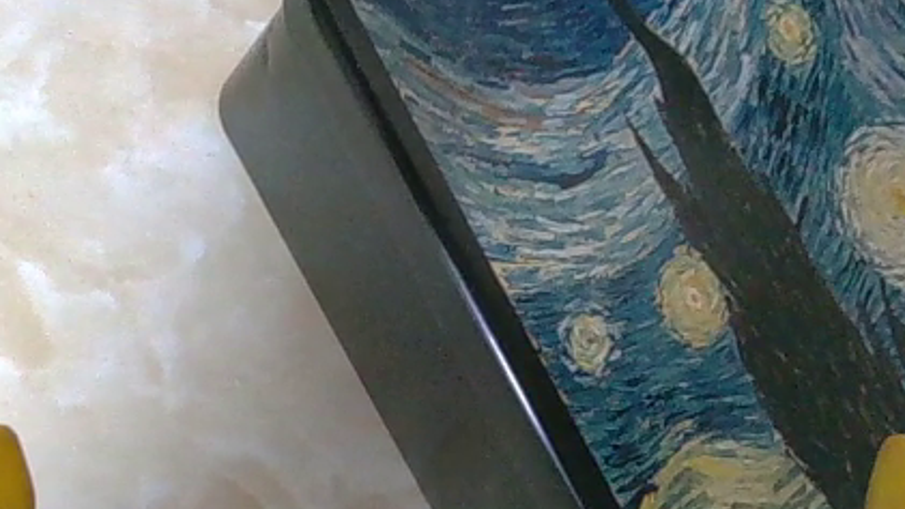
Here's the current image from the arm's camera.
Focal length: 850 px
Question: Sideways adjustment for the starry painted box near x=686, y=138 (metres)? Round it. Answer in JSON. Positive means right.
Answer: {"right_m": 0.04}

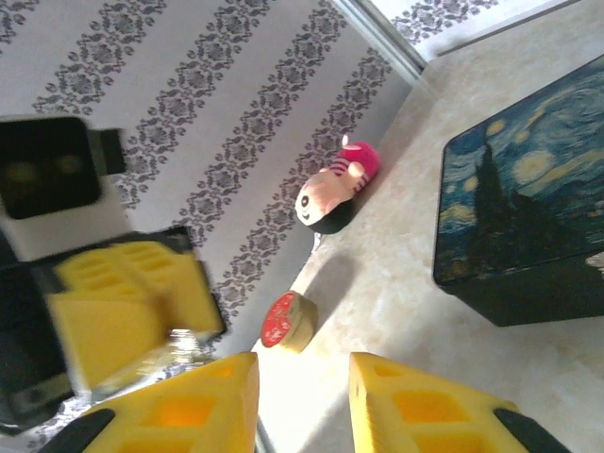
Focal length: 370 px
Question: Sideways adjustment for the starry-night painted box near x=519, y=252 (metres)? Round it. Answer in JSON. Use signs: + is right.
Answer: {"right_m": 0.15}

